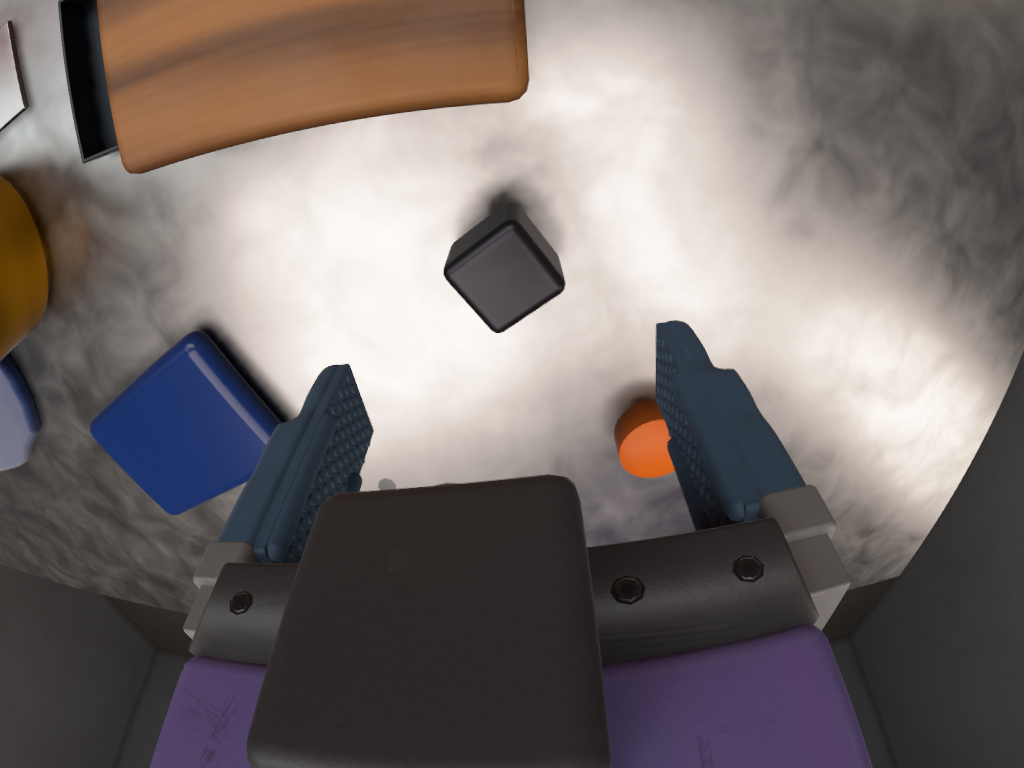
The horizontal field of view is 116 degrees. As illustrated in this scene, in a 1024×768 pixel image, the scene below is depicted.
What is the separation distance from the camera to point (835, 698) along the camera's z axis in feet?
0.143

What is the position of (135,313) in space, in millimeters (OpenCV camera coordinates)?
(-294, -55, 316)

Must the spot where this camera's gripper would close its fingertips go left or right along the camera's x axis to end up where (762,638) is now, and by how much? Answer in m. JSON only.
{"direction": "right", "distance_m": 0.034}

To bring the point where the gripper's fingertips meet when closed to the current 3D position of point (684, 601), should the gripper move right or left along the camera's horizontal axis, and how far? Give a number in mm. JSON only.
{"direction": "right", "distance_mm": 25}

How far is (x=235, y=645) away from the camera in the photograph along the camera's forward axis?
0.205ft

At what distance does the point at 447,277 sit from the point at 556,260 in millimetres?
63

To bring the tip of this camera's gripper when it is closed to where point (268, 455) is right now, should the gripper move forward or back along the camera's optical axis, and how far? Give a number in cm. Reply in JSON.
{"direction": "back", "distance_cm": 4.0}

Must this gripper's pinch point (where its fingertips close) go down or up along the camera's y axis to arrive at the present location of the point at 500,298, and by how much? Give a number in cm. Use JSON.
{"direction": "up", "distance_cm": 4.4}

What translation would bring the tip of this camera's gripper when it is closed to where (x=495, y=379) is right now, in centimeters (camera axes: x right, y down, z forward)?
(-0.9, -0.2, 19.4)

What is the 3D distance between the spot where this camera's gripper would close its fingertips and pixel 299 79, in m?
0.164

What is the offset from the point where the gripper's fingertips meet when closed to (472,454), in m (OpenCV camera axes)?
(-0.029, 0.056, 0.233)

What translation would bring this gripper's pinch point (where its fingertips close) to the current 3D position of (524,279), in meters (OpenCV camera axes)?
(0.009, -0.053, 0.100)

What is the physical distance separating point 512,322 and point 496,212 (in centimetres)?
6.4

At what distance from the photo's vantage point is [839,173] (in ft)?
0.863

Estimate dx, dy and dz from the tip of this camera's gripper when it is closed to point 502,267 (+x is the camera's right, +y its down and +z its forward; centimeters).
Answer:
(-0.3, -5.8, 9.6)

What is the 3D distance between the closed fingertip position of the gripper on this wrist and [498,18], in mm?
150

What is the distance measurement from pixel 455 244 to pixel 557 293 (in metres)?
0.068

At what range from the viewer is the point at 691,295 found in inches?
12.43

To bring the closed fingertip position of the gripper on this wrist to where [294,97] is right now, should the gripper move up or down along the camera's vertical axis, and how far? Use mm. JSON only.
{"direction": "up", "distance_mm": 127}

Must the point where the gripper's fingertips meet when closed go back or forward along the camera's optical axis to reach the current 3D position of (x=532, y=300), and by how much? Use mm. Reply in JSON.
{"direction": "forward", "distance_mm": 106}
